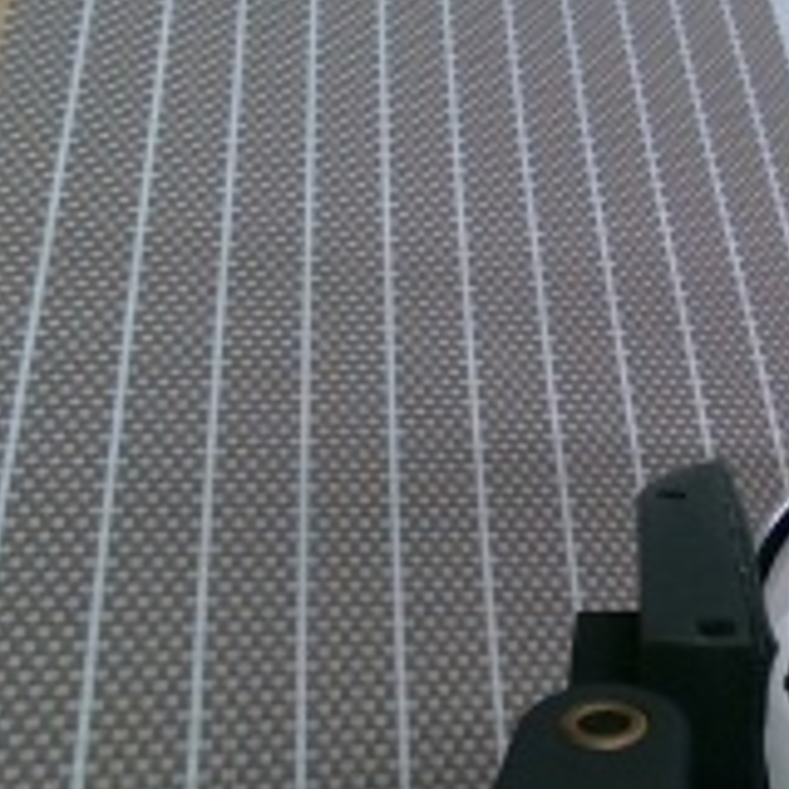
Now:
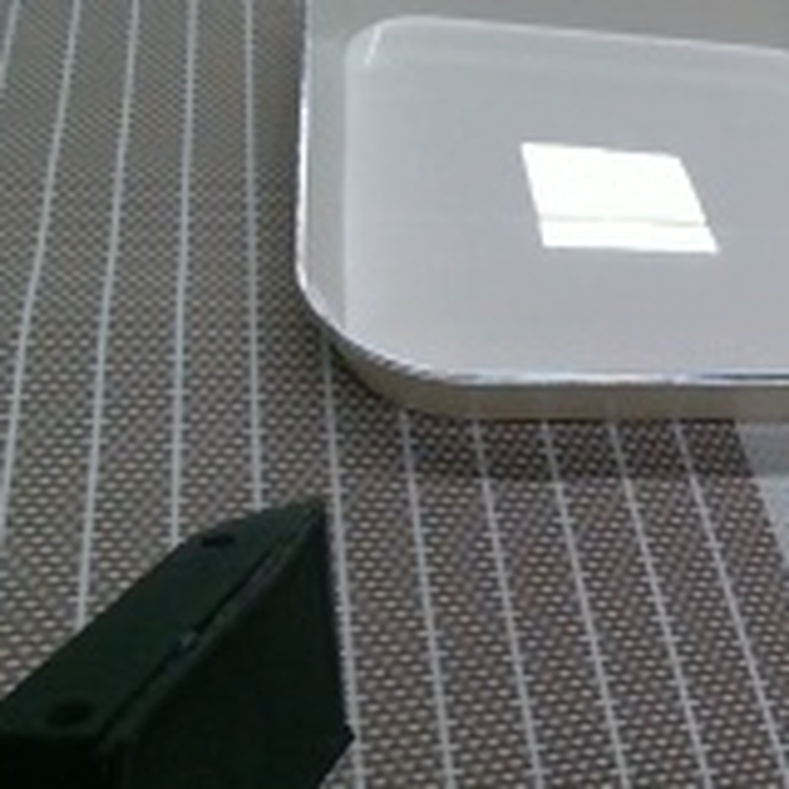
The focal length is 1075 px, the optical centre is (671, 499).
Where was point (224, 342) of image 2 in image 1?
out of view
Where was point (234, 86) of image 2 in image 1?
[375, 691]
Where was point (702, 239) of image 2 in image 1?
out of view
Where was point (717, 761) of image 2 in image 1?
out of view
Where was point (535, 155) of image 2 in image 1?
out of view
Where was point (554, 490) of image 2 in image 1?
out of view
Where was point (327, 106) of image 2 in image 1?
hidden
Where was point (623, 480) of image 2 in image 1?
out of view
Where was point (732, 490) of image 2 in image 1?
out of view
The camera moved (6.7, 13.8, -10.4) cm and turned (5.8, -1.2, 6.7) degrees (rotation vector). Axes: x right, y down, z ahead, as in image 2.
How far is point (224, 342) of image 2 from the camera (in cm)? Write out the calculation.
In image 1: out of view, so can't triangulate
Depth by eye ≈ 19.6 cm
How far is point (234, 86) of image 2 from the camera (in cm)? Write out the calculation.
In image 1: (375, 691)
Lens distortion: small
Corrected for the turn = (375, 691) rotated by (-5.8, 1.2, -6.7) degrees = (423, 837)
Parallax in y = 837 - 86 = 751 px
Pixels from centre = 837 - 499 = 338 px
Depth = (focal length · move down - pixels from centre · move ahead) / parallax = (1075 · 13.8 - 338 · (-10.4)) / 751 = (14835 - (-3515.2)) / 751 = 18350.2 / 751 = 24.4 cm
